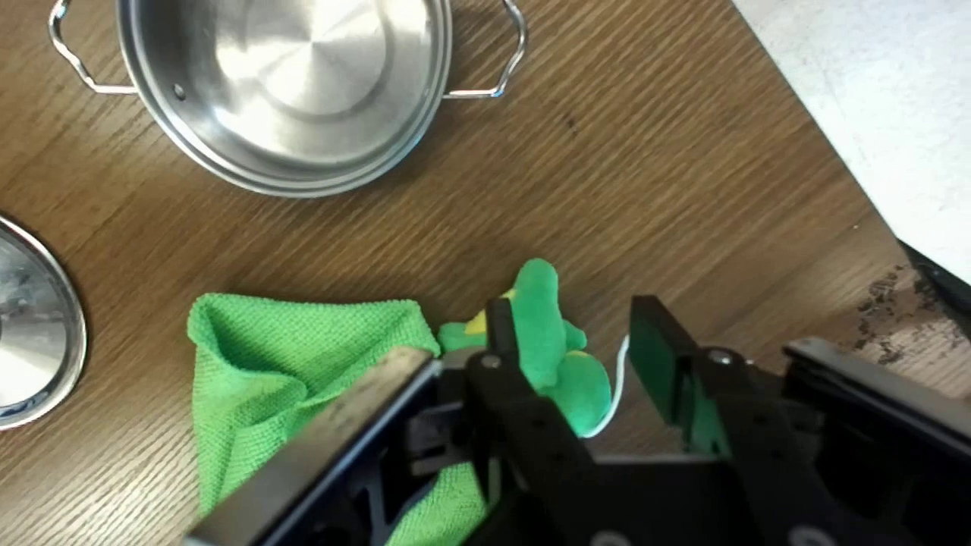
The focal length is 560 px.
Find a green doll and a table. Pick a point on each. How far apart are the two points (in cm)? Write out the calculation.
Green doll: pixel (541, 337), depth ≈ 18.6 cm
Table: pixel (622, 190), depth ≈ 22.0 cm
Difference in the image plane ≈ 6.5 cm
Depth difference = 22.0 - 18.6 = 3.4 cm
Straight-line distance = √(difference in the image plane² + depth difference²) = √(6.5² + 3.4²) = 7.3 cm
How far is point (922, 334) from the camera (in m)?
0.24
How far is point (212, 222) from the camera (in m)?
0.22
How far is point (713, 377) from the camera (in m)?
0.12
